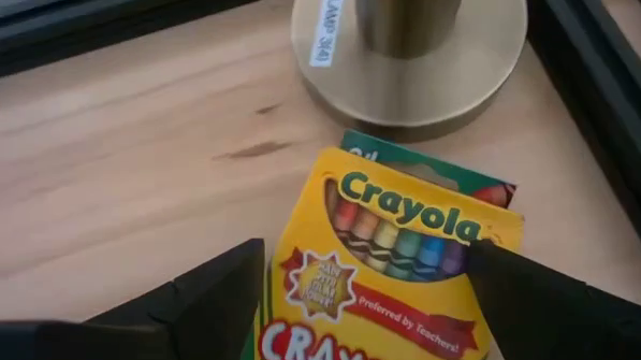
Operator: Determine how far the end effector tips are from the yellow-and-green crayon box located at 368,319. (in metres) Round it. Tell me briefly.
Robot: 0.02 m, roughly.
